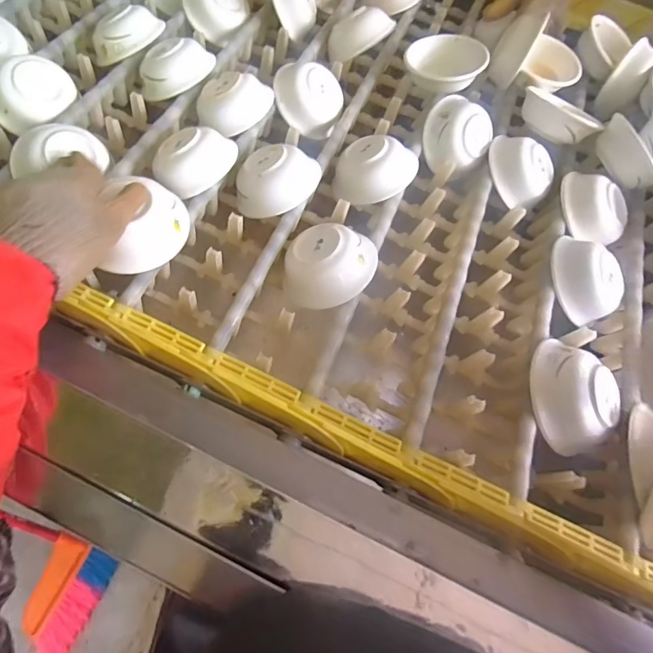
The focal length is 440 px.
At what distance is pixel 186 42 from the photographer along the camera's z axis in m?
0.546

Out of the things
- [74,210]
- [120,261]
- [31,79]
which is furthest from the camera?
[31,79]

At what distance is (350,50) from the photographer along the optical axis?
629 mm

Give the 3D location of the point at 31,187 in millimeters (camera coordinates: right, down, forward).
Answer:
(-246, -116, 334)

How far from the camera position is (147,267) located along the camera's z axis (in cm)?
43.1

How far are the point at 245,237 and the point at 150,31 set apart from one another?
34.3cm

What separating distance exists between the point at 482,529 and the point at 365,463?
0.366 feet

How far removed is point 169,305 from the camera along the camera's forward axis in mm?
482

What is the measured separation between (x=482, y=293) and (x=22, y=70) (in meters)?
0.628

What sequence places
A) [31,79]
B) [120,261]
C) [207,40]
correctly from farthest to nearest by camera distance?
[207,40] → [31,79] → [120,261]

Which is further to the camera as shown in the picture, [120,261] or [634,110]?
[634,110]

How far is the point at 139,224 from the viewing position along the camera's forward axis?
40.4 cm

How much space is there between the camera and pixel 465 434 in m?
0.512

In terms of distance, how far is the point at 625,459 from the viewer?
0.458 meters

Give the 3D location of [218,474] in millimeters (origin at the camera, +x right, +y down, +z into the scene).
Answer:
(-84, 109, 345)

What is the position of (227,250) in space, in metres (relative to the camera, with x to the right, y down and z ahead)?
(-0.124, -0.096, 0.528)

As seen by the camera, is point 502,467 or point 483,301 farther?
point 483,301

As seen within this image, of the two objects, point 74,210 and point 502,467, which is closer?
point 74,210

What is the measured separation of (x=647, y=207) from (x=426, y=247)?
1.163 feet

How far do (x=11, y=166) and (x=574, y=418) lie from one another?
2.128ft

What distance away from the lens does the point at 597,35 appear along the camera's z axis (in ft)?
2.279

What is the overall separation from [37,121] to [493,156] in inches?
23.13

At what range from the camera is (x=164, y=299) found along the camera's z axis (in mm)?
482
